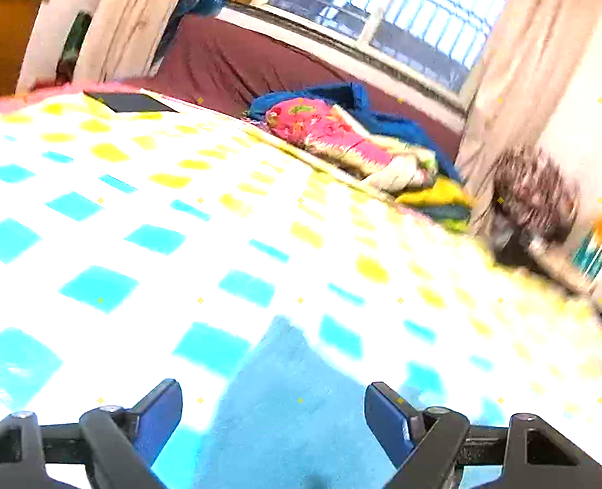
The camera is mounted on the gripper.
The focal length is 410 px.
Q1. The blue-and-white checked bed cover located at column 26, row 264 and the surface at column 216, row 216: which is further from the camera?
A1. surface at column 216, row 216

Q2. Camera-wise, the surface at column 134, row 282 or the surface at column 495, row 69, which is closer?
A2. surface at column 134, row 282

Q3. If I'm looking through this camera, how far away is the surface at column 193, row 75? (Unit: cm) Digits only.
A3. 193.0

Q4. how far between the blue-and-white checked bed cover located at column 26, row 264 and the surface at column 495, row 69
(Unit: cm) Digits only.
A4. 219.3

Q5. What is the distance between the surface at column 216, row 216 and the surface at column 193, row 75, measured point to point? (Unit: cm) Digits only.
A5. 169.4

